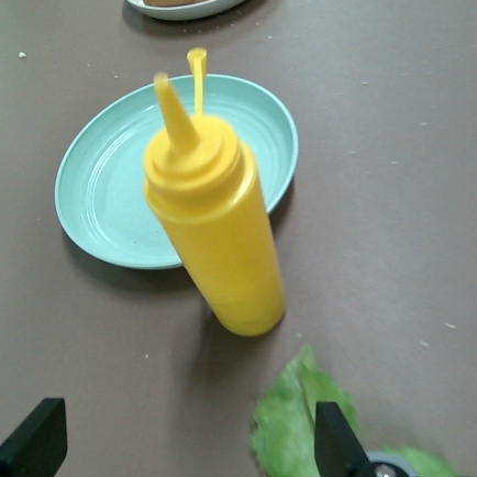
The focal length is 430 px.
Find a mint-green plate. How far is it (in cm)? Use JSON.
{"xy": [106, 215], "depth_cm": 35.7}
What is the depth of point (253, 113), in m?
0.376
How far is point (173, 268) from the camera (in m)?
0.325
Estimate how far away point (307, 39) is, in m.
0.422
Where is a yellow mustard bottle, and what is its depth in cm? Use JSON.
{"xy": [203, 196], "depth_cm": 16.5}
